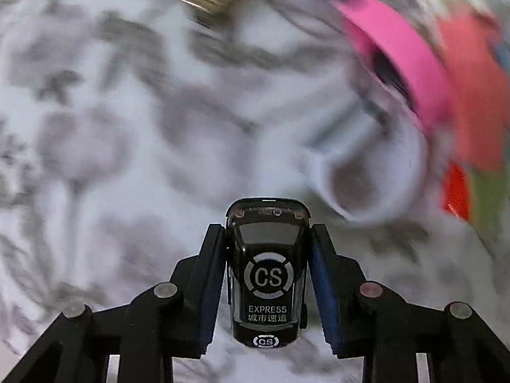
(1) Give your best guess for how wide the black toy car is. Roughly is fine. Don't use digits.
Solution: Twenty-eight millimetres.
